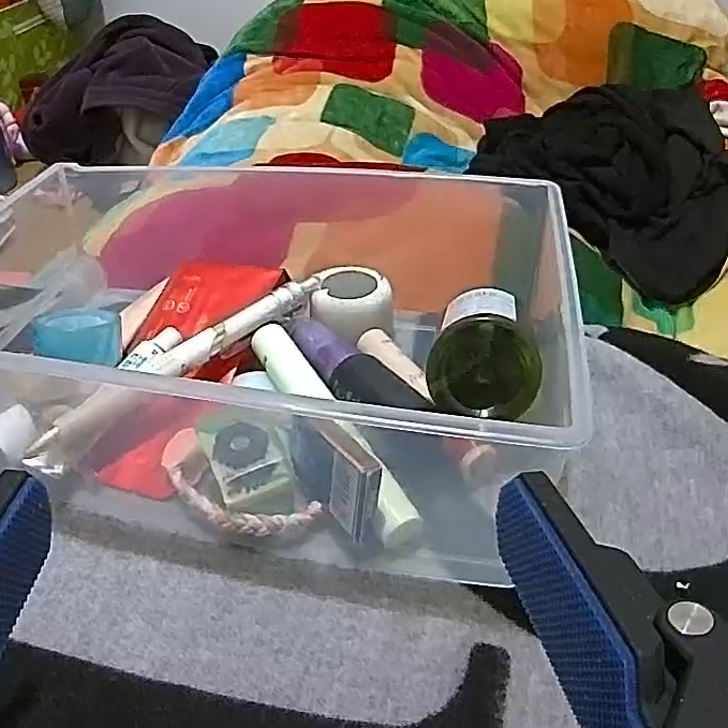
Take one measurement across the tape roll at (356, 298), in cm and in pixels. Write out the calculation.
Actual size ≈ 3.7 cm
Opposite edges: (310, 305), (392, 305)
Size in pixels = 392 − 310 = 82 px
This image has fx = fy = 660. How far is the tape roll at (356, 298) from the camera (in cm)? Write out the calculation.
Depth = focal length × actual size / size in pixels = 660 × 3.7 / 82 = 29.8 cm
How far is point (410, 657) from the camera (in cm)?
17.2
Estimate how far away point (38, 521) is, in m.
0.101
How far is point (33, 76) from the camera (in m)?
1.355
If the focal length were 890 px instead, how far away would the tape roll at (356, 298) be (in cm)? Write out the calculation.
Depth = focal length × actual size / size in pixels = 890 × 3.7 / 82 = 40.2 cm
